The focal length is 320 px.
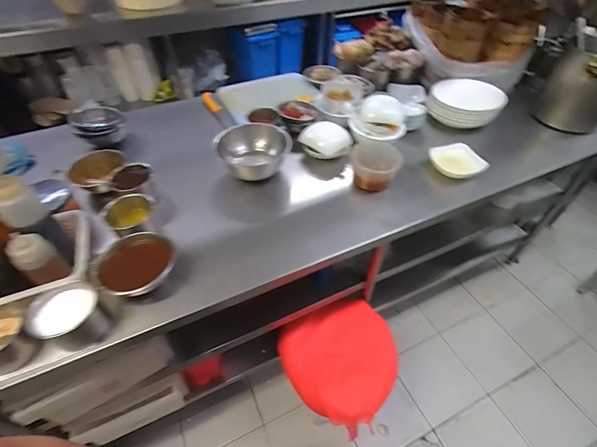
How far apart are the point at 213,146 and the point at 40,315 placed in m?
0.605

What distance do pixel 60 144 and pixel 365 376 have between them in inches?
52.97

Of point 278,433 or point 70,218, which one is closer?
point 70,218

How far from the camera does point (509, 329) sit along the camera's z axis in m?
1.548

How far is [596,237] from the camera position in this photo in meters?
1.867

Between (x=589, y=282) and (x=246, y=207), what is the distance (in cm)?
180.3

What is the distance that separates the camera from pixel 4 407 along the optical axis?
682 mm

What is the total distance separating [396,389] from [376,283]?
1.813ft

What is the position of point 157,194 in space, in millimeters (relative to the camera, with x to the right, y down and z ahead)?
(-453, -92, 1038)

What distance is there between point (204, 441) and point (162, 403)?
15.54 inches

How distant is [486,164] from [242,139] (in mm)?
783

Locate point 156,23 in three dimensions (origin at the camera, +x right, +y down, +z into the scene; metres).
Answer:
(-0.289, -0.407, 0.657)

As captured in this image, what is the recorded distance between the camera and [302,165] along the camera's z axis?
1.121m

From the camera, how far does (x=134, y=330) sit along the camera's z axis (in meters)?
0.700

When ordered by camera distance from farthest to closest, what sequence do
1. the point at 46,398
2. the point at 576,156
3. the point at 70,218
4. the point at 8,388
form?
the point at 576,156 > the point at 70,218 > the point at 46,398 > the point at 8,388

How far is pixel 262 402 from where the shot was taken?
136.9 centimetres

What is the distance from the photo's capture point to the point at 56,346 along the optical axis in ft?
2.200

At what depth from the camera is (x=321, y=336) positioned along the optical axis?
1069 millimetres

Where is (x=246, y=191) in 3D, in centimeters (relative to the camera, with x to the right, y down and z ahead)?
(-16.9, -10.4, 104.8)

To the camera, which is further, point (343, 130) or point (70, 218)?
point (343, 130)

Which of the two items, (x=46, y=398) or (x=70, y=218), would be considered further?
(x=70, y=218)

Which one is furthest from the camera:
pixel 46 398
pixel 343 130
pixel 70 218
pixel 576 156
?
pixel 576 156

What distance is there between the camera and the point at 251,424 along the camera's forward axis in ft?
4.323
